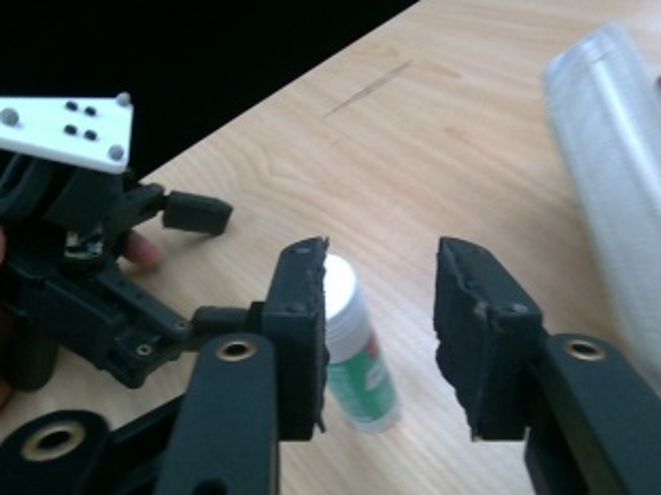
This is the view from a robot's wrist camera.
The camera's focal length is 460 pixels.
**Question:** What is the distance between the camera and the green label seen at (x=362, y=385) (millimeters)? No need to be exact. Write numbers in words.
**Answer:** One hundred sixty-five millimetres.

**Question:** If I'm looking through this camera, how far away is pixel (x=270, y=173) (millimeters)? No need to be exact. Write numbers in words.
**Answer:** Three hundred thirty-eight millimetres.

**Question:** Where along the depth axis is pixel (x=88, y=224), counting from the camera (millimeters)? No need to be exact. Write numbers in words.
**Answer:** Two hundred two millimetres.

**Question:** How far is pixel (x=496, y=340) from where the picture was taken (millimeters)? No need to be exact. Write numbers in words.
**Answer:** Seventy-three millimetres.

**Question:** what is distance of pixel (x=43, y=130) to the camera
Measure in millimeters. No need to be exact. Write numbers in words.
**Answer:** One hundred seventy-three millimetres.

